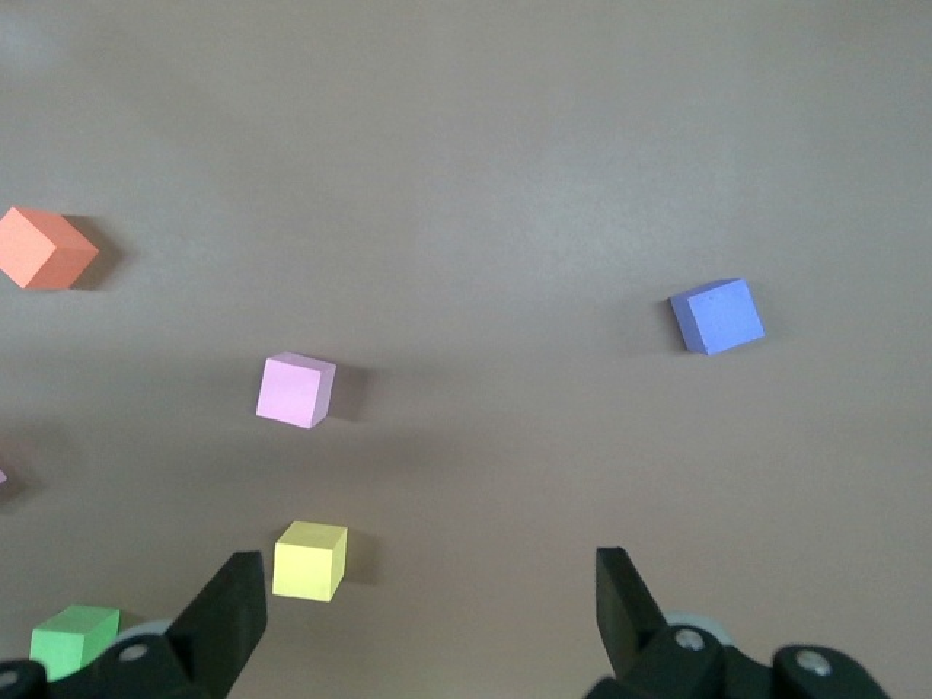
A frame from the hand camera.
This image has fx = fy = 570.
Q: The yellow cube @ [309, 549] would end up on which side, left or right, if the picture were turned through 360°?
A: left
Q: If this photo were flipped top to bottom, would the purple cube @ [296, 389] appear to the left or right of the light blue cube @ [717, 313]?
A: left
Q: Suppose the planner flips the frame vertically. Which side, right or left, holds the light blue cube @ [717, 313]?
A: right
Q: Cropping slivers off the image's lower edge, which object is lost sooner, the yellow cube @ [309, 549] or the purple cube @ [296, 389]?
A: the yellow cube
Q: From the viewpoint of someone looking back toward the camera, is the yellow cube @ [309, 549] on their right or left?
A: right
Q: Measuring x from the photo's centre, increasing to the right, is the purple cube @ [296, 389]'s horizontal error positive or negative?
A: negative
